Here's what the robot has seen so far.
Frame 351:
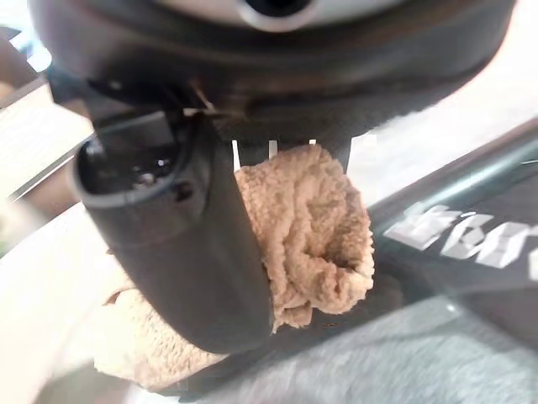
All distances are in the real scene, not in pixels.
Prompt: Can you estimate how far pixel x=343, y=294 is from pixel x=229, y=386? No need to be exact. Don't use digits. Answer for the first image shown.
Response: Nine centimetres

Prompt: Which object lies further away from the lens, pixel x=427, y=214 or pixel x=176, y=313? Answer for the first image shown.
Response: Pixel x=427, y=214

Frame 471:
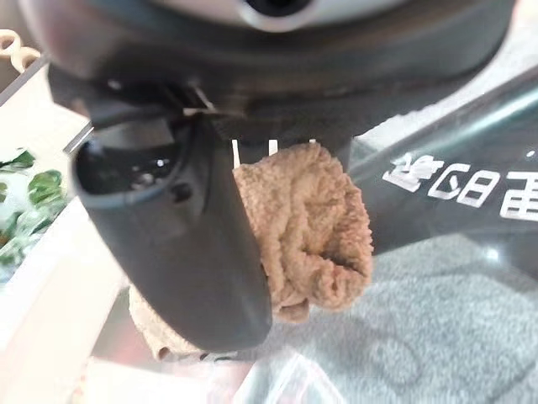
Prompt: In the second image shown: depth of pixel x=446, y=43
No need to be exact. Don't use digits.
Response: Four centimetres

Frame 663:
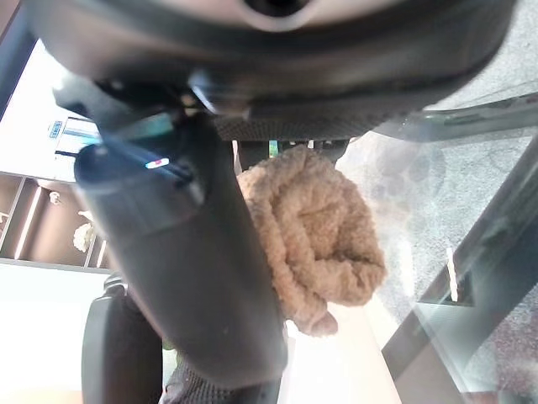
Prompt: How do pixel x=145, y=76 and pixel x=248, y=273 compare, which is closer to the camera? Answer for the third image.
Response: Pixel x=145, y=76

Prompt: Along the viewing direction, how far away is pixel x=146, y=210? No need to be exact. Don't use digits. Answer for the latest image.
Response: Six centimetres

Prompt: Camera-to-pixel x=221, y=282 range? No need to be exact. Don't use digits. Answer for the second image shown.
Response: Seven centimetres

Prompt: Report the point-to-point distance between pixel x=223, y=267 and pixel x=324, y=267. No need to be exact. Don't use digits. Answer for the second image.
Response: Three centimetres

